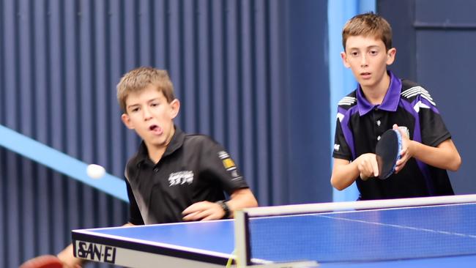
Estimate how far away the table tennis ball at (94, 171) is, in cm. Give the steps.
Edges: (86, 171), (105, 171)
Physical span: about 8.6 cm
Span in pixels = 105 - 86 = 19 px
Focal length: about 1790 px
Distance from the camera = focal length * physical span / span in pixels = 1790 * 8.6 / 19 = 810.2 cm
